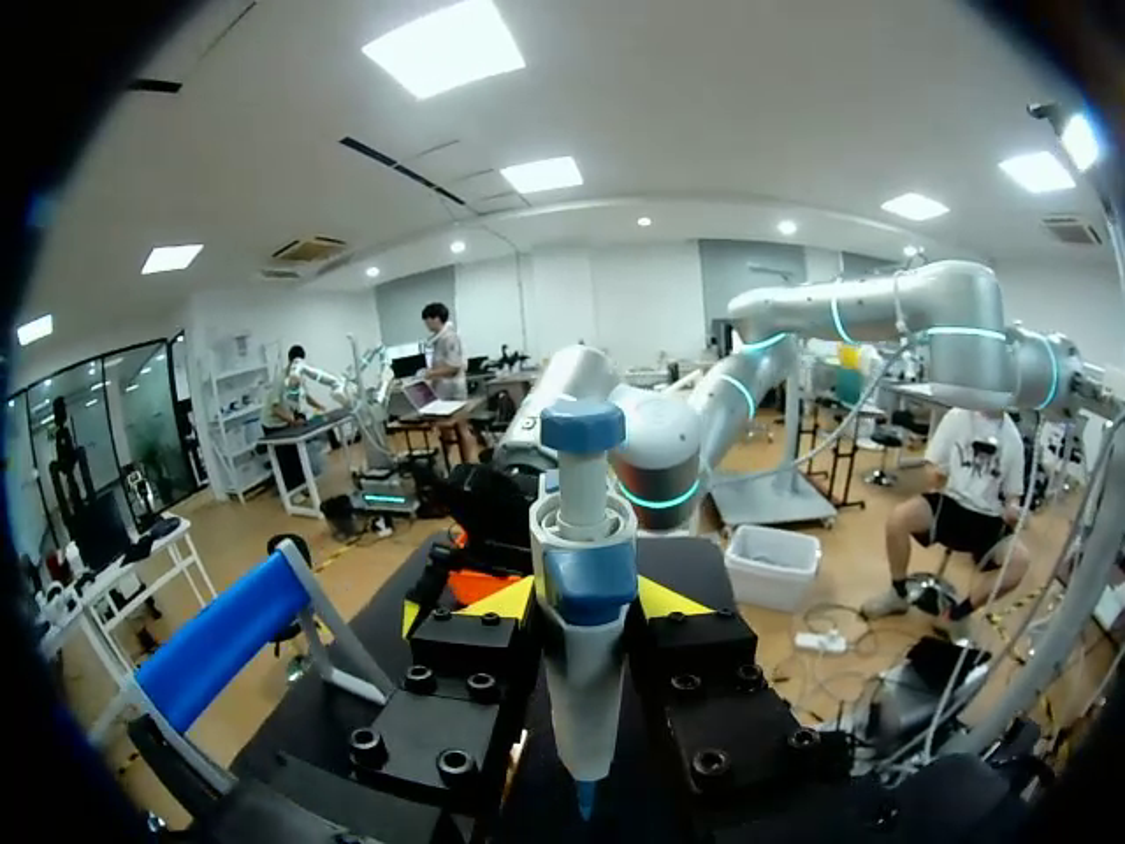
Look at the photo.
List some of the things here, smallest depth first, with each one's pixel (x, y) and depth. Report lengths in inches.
1. white power strip: [807, 640]; 45.8 in
2. white plastic bin: [772, 568]; 52.7 in
3. white table: [301, 435]; 93.6 in
4. laptop: [419, 392]; 104.1 in
5. white table: [519, 384]; 163.6 in
6. black monitor: [410, 364]; 216.4 in

